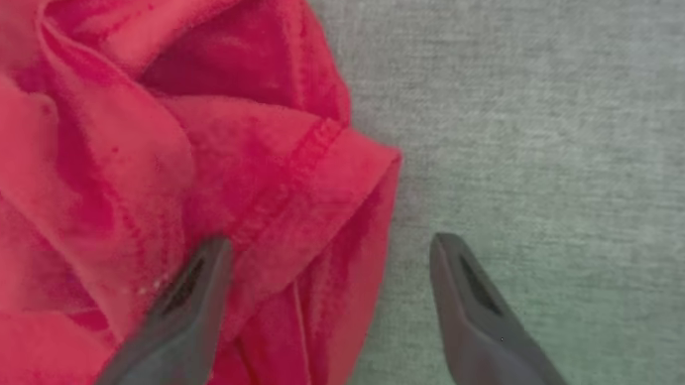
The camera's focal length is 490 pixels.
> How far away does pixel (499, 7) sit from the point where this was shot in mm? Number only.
113
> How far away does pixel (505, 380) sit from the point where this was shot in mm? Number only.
74
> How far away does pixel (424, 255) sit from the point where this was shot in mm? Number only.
116
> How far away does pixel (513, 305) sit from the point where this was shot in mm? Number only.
114
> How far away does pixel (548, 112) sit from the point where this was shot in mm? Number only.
111
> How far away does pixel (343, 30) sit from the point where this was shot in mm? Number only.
118
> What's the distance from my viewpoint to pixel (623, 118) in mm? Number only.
109
